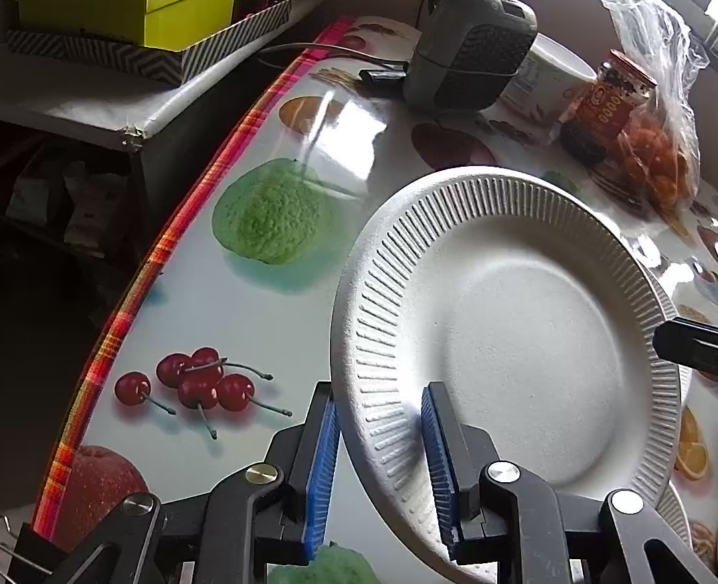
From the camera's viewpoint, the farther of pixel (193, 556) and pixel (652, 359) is pixel (652, 359).
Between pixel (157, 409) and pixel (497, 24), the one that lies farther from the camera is pixel (497, 24).
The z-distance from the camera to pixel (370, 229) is 5.3 inches.
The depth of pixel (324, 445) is 3.7 inches.
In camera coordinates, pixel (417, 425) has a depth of 4.7 inches.
